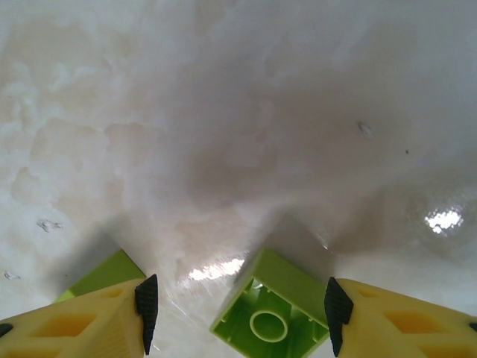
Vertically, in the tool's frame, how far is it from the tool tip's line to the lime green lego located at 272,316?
2.0 centimetres down
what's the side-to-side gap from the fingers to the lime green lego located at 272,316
1.2 centimetres to the right
